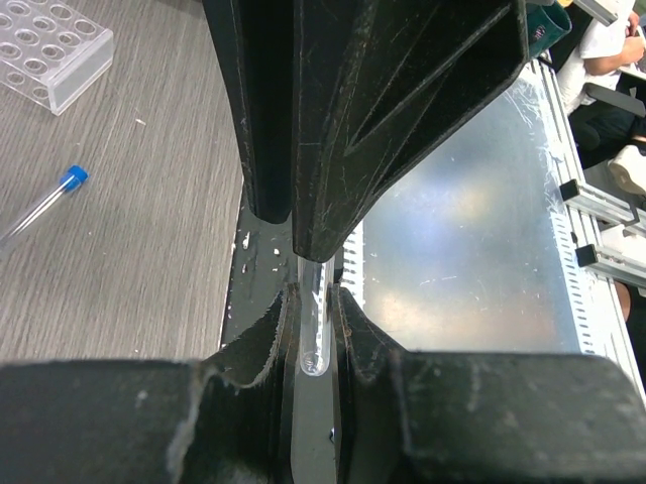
camera-to-surface at (257,32) distance: 3.7 inches
camera-to-surface at (73,164) distance: 11.8 inches
camera-to-surface at (530,236) distance: 21.5 inches
camera-to-surface at (27,28) distance: 11.5 inches
camera-to-surface at (311,197) distance: 3.9 inches
camera-to-surface at (610,239) distance: 25.3 inches
the surface at (439,307) depth estimate: 16.6 inches
